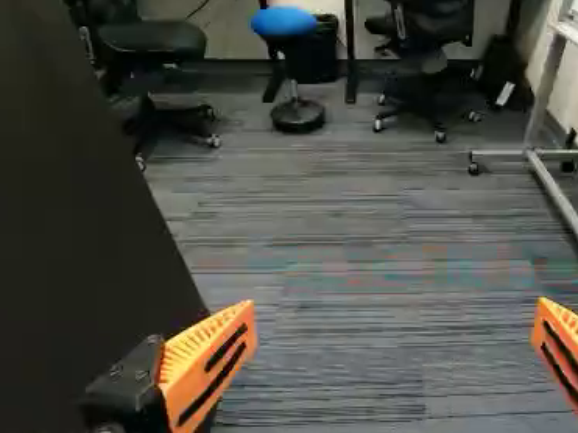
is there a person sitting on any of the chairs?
no, nobody's there
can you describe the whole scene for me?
the view looks across an open stretch of grey striped carpet, with orange gripper fingers at the bottom left and right. along the back are two black chairs on wheels, a stool with a blue seat and a black bin. a big dark surface fills the left side, and a light metal frame on casters stands at the right.
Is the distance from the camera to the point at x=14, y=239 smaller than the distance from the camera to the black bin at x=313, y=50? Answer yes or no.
yes
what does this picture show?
an office-like room with a grey striped carpet, some black rolling chairs and a blue-topped stool, seen past the orange fingers of a gripper.
